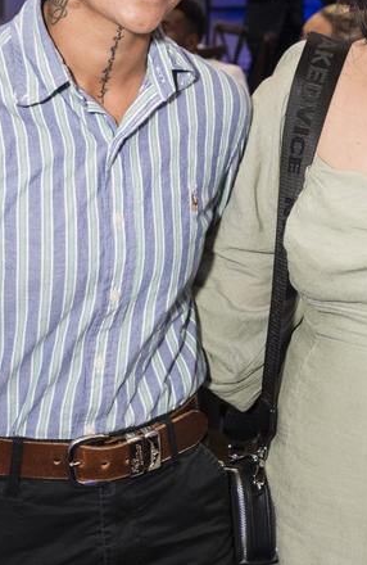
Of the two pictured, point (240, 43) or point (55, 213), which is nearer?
point (55, 213)

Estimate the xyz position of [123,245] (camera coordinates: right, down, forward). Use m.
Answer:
(-0.07, -0.04, 1.46)

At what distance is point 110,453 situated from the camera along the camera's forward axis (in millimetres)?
1466

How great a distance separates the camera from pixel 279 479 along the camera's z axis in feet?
5.30

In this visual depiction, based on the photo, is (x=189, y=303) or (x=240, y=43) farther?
(x=240, y=43)

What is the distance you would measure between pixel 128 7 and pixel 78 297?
0.32 metres

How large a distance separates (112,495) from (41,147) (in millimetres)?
399

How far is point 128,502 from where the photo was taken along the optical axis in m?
1.50

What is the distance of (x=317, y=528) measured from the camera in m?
1.58

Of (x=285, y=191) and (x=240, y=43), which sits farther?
(x=240, y=43)

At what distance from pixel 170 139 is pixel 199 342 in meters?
0.29

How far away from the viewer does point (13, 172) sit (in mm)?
1400

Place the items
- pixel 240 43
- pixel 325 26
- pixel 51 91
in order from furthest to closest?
pixel 240 43
pixel 325 26
pixel 51 91

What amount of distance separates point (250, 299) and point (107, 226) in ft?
0.91

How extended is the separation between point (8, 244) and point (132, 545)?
1.24ft

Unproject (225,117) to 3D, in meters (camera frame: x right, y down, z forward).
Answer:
(0.05, -0.20, 1.58)

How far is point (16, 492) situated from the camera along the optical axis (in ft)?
4.82

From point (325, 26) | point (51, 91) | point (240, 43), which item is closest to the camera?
point (51, 91)

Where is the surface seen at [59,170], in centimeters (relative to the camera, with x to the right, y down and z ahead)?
(-13, -12, 142)

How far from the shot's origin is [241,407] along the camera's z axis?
1712 mm

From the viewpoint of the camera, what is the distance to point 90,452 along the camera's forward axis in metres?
1.46

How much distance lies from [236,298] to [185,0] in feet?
9.09

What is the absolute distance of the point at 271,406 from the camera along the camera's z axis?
1649 mm
